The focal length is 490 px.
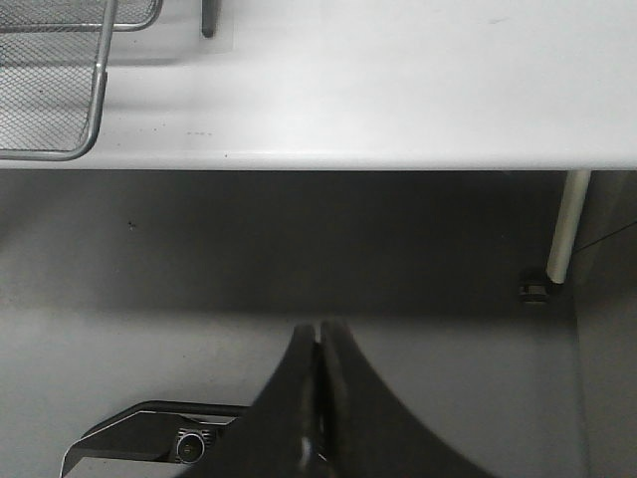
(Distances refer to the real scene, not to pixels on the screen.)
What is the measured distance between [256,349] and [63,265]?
531mm

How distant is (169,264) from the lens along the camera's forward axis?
47.41 inches

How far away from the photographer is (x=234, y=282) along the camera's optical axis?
3.866 feet

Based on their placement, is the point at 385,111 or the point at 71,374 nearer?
the point at 385,111

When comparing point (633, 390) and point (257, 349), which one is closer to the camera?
point (633, 390)

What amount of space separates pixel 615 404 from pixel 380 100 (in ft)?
2.479

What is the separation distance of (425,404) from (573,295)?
1.342 feet

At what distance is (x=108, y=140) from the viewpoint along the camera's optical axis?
1.352 feet

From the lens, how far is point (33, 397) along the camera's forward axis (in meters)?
1.138

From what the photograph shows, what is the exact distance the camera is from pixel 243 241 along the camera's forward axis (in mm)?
1204

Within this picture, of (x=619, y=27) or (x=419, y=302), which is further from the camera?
(x=419, y=302)

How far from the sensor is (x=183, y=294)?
1181 mm

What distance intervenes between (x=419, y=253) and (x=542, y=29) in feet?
2.564

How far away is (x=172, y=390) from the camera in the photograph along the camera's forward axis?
1120mm

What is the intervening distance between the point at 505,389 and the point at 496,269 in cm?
26.2

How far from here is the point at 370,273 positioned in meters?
1.155

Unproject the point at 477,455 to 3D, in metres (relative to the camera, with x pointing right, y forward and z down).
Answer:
(0.337, 1.031, 0.475)

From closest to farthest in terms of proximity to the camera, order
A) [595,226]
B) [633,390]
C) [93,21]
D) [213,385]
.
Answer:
[93,21]
[633,390]
[595,226]
[213,385]

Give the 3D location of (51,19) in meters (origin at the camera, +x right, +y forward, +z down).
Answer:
(-0.217, 0.406, -0.171)

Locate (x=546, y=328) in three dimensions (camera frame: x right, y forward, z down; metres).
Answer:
(0.508, 1.084, 0.221)

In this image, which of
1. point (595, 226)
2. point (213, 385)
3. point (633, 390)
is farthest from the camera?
point (213, 385)

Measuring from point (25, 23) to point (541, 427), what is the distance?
1.113m

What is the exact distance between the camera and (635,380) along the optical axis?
0.757 metres
